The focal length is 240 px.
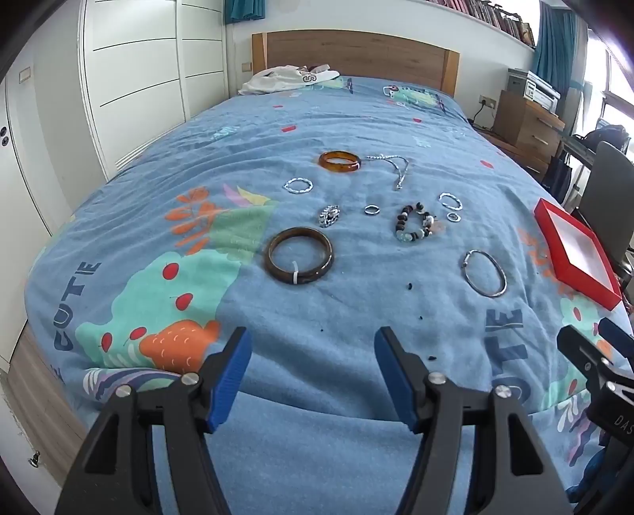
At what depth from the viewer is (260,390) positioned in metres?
0.164

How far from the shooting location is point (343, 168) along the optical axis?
1.238 feet

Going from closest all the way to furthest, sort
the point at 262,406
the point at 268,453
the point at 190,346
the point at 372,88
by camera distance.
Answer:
1. the point at 268,453
2. the point at 262,406
3. the point at 190,346
4. the point at 372,88

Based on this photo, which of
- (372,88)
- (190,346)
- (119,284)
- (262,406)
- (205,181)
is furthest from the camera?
(372,88)

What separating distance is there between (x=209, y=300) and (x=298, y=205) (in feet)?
0.561

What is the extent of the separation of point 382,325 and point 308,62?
192.0 cm

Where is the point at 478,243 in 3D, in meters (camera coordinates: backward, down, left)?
(-0.271, -0.031, -0.219)

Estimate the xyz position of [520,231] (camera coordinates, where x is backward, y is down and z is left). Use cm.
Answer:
(-29.5, -5.9, -34.4)

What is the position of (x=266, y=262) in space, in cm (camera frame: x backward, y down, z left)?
(-25.3, -0.4, 5.0)

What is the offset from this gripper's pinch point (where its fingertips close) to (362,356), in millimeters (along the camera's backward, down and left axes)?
(-51, 36, -39)

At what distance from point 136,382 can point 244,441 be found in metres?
0.101

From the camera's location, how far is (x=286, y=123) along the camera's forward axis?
56.6 cm

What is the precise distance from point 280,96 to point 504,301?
4.188ft

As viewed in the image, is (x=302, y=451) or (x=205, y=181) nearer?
(x=302, y=451)

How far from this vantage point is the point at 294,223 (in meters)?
0.294

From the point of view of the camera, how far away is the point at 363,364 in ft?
0.576

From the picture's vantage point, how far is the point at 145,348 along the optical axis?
0.173 m

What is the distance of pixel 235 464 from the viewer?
4.69 inches

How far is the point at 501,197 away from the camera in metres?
0.375

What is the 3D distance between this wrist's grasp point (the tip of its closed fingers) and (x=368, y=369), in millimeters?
74

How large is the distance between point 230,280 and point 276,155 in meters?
0.294

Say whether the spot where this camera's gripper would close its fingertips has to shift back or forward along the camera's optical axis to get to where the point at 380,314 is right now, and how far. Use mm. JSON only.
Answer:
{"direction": "forward", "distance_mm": 79}

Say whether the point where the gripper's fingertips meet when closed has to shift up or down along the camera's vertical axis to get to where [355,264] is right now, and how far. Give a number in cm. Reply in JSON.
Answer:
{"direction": "up", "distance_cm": 3.7}

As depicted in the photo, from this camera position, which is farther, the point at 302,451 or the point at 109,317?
the point at 109,317

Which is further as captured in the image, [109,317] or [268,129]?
[268,129]

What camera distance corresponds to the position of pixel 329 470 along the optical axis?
12.0 cm

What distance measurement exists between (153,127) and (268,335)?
1.375 meters
